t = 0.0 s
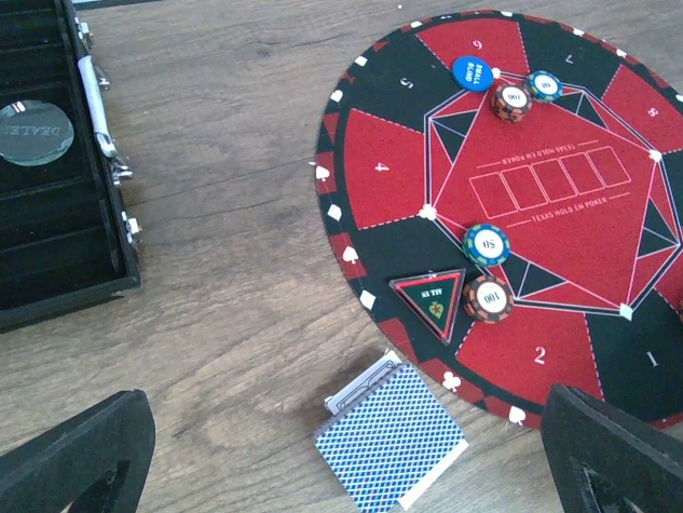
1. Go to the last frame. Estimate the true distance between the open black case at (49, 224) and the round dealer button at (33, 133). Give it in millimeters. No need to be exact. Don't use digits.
eighty-six millimetres
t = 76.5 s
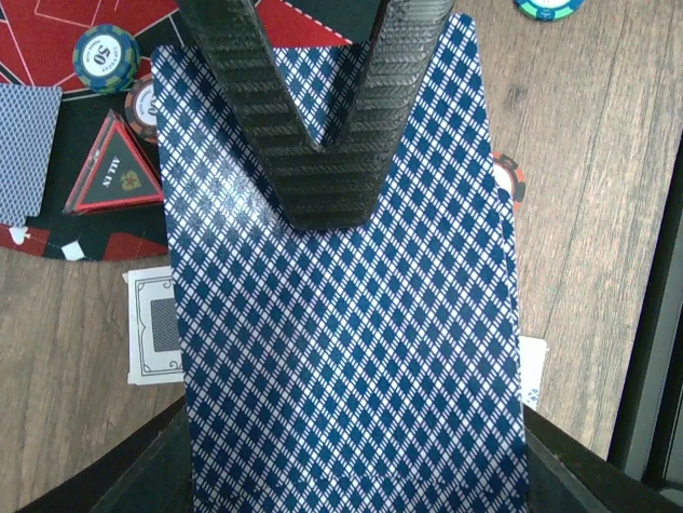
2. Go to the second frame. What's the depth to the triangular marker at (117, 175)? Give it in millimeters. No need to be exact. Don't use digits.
two hundred fifty-nine millimetres
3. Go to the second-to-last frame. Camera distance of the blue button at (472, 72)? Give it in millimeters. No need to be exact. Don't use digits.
four hundred sixty-seven millimetres
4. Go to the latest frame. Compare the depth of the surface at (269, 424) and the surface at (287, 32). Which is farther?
the surface at (287, 32)
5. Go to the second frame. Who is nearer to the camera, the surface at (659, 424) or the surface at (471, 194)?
the surface at (471, 194)
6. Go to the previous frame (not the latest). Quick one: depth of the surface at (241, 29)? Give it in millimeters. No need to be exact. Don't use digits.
four hundred fifty millimetres
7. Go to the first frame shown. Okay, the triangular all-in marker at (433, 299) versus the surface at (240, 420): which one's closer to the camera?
the surface at (240, 420)
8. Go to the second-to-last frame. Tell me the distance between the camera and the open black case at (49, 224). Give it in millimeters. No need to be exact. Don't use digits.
three hundred thirty-three millimetres
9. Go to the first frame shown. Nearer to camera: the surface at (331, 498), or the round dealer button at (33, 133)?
the surface at (331, 498)
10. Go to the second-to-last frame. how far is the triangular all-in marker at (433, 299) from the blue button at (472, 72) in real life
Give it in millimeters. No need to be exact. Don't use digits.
two hundred seventy-two millimetres
